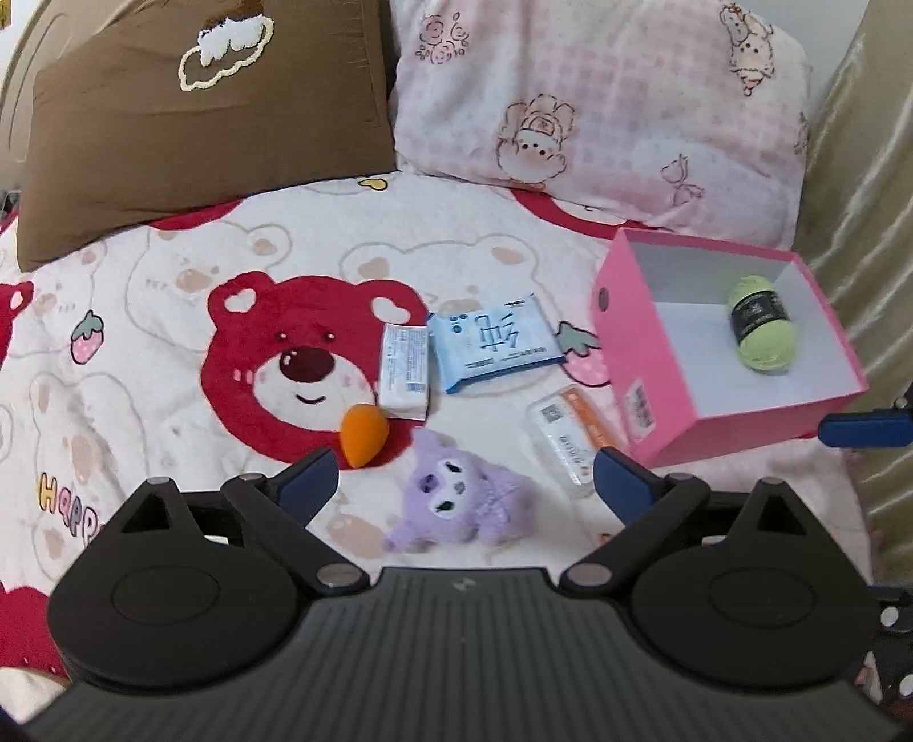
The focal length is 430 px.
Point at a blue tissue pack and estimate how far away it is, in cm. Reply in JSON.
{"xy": [499, 338], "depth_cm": 40.7}
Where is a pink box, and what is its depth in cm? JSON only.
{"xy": [689, 400], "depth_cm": 27.5}
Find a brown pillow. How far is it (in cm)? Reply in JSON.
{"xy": [134, 140], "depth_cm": 38.8}
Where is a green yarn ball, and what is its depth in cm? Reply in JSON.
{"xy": [768, 351], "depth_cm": 39.9}
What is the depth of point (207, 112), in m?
0.404
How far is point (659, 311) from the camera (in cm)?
46.9
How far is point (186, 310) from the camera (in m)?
0.400
